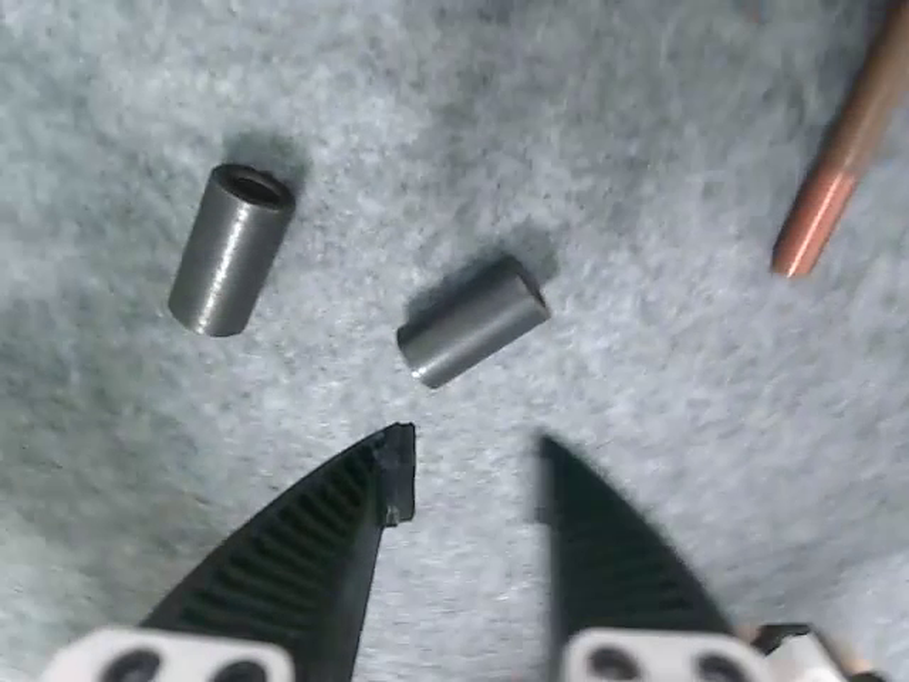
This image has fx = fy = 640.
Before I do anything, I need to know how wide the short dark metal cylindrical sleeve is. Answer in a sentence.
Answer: The short dark metal cylindrical sleeve has a width of 0.017 metres.
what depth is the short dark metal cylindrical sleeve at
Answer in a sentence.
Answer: The estimated depth of the short dark metal cylindrical sleeve from the camera is 0.158 metres.
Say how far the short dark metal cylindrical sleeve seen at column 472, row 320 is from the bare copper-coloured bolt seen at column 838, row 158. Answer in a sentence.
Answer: Taking depth into account, the short dark metal cylindrical sleeve and the bare copper-coloured bolt are 0.088 metres apart.
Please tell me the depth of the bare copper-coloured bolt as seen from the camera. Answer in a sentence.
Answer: The camera sees the bare copper-coloured bolt at a depth of 0.142 metres.
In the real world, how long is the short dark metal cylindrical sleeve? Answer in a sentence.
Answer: Along its longest axis, the short dark metal cylindrical sleeve measures 0.038 metres.
